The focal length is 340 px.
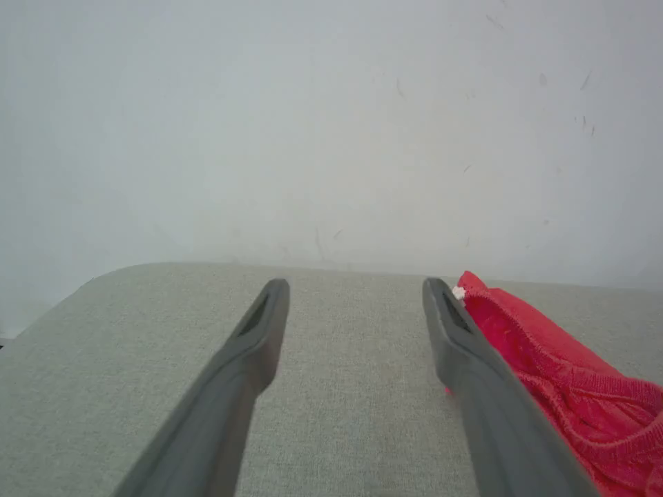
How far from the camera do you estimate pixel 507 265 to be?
588 millimetres

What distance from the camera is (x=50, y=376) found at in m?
0.31

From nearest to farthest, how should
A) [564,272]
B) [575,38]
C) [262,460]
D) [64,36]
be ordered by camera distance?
[262,460]
[575,38]
[64,36]
[564,272]

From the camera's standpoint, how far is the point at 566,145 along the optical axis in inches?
18.79

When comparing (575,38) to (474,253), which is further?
(474,253)

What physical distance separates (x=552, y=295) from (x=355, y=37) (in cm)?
42.7

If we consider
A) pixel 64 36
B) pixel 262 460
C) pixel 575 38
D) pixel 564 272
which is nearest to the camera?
pixel 262 460

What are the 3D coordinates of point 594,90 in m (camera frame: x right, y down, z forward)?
(0.374, -0.228, 0.436)

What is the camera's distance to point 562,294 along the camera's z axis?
0.41 metres

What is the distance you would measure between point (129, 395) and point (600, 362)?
370 millimetres

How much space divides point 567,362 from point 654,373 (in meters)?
0.13

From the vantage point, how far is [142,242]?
2.148 feet

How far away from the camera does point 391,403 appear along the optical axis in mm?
257

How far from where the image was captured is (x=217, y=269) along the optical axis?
19.14 inches

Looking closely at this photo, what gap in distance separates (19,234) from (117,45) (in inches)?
16.82

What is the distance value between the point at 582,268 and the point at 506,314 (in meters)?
0.45

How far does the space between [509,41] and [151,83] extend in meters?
0.51

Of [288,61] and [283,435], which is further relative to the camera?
[288,61]

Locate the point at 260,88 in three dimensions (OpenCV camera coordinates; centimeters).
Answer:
(-10.3, -23.1, 49.7)

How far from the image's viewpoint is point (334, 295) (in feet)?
1.32

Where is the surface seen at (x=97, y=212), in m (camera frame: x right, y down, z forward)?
(-0.412, -0.063, 0.635)

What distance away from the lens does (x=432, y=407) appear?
0.25 metres

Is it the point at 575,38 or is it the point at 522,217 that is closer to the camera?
the point at 575,38
